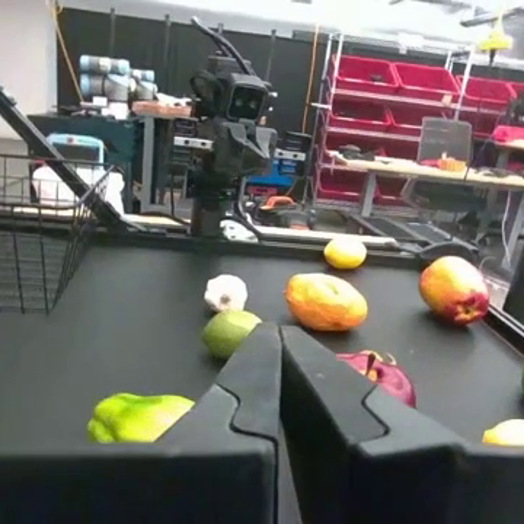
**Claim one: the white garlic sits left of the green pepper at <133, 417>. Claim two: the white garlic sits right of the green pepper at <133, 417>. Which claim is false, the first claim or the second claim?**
the first claim

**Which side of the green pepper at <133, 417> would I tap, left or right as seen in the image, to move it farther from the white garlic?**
right

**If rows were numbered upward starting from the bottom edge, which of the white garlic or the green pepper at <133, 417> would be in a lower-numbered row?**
the green pepper

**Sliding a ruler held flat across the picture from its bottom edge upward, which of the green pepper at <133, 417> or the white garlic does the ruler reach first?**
the green pepper

